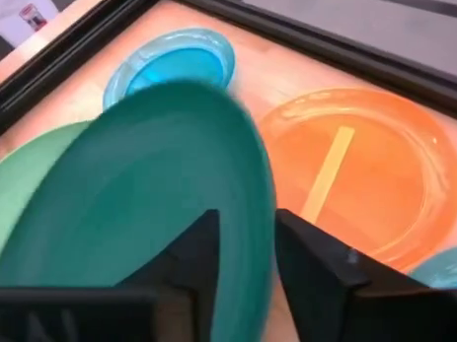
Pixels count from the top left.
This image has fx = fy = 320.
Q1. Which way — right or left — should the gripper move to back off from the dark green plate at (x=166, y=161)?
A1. Right

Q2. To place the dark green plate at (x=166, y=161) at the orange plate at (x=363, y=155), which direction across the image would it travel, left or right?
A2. Right

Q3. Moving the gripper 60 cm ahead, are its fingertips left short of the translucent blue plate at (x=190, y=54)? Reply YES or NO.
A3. NO

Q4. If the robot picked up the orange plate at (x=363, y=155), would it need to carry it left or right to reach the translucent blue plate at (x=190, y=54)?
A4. Left

